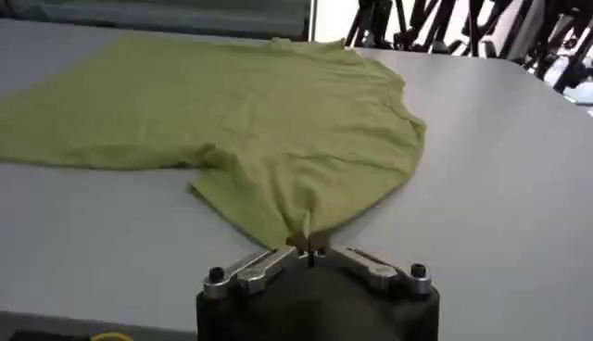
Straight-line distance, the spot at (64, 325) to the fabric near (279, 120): 28 cm.
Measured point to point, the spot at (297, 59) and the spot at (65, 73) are 37 cm apart.
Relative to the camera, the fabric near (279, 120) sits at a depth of 38 cm.
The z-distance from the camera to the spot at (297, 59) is 55 cm.
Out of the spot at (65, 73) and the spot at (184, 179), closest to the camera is the spot at (184, 179).
